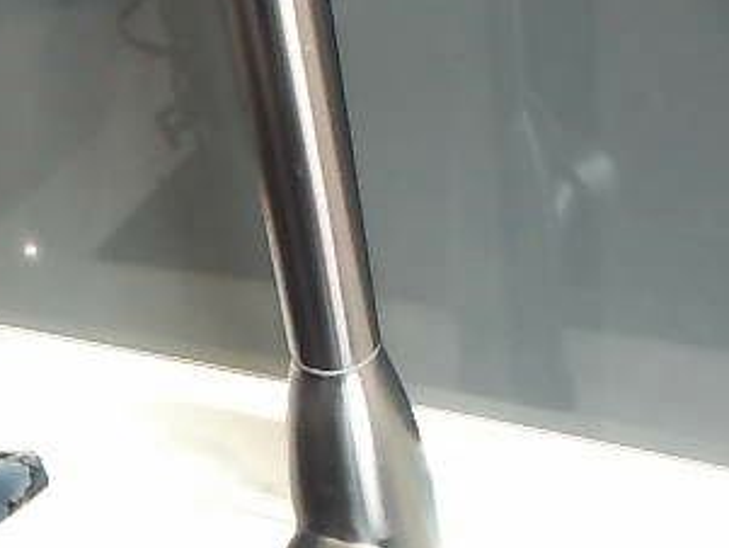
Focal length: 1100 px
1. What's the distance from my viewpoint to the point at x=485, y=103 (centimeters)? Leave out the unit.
31.6
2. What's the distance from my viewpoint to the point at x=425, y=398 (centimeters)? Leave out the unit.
39.5
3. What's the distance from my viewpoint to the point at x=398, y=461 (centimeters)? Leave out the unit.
30.1
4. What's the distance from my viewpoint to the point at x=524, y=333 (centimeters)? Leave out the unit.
36.2
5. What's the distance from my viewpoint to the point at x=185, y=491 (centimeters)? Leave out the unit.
44.8
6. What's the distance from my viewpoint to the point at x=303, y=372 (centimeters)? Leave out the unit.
28.9
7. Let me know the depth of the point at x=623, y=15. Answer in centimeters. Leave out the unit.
28.8
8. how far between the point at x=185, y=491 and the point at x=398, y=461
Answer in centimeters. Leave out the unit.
17.2
